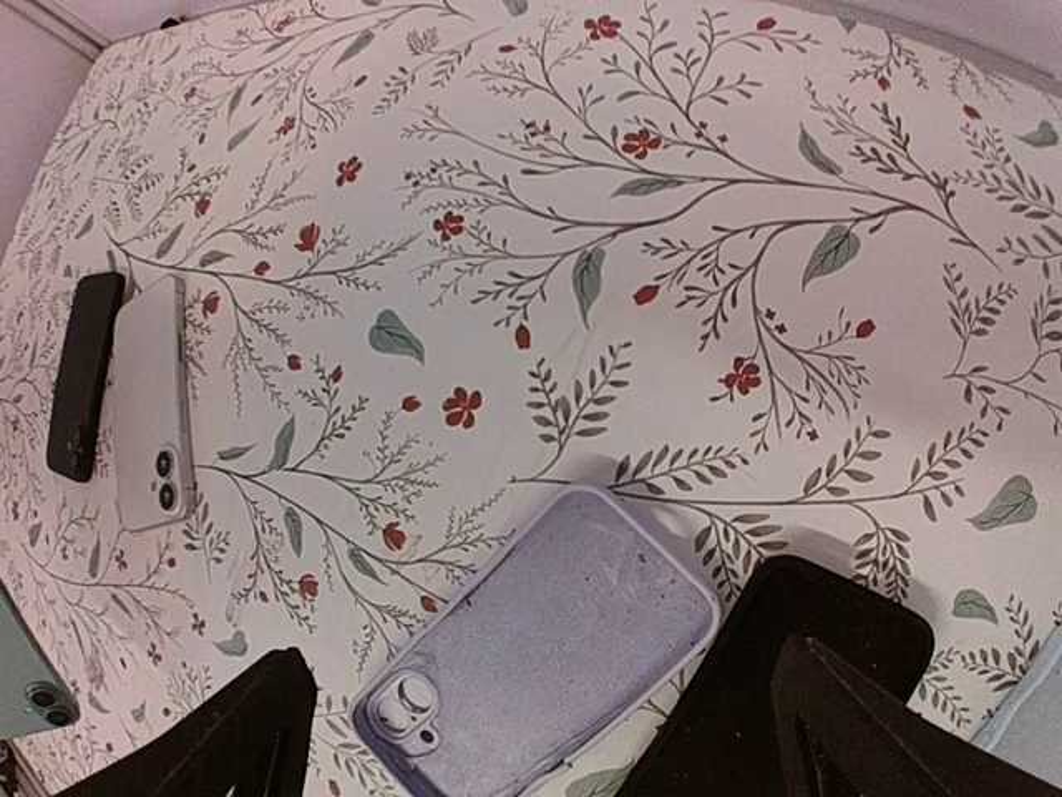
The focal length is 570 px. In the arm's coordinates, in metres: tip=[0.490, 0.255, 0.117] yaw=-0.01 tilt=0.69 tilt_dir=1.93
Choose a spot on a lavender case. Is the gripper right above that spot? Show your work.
Lavender case: pixel (584, 615)
Where the gripper would land: (624, 595)
Offset right in the image ~ -0.014 m
Offset up in the image ~ -0.007 m
Image right, in the arm's axes = (cos(yaw), sin(yaw)) = (cos(-0.01), sin(-0.01)) = (1.000, -0.010)
Image up, in the arm's axes = (-sin(yaw), cos(yaw)) = (0.010, 1.000)
Move = offset right * image right + offset up * image up = -0.014 * (1.000, -0.010) + (-0.007) * (0.010, 1.000) = (-0.014, -0.007) m
New position = tip + move = (0.490, 0.255) + (-0.014, -0.007) = (0.476, 0.248) m
Length of the move = sqrt((-0.014)**2 + (-0.007)**2) = 0.016 m
Lined up (within 0.02 m)? 0.016 < 0.02, so yes
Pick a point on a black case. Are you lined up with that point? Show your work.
Black case: pixel (97, 298)
Where the gripper would land: (624, 595)
Offset right in the image ~ -0.348 m
Offset up in the image ~ 0.170 m
Image right, in the arm's axes = (cos(yaw), sin(yaw)) = (cos(-0.01), sin(-0.01)) = (1.000, -0.010)
Image up, in the arm's axes = (-sin(yaw), cos(yaw)) = (0.010, 1.000)
Move = offset right * image right + offset up * image up = -0.348 * (1.000, -0.010) + 0.170 * (0.010, 1.000) = (-0.346, 0.173) m
New position = tip + move = (0.490, 0.255) + (-0.346, 0.173) = (0.144, 0.428) m
Length of the move = sqrt((-0.346)**2 + 0.173**2) = 0.387 m
Lined up (within 0.02 m)? 0.387 >= 0.02, so no
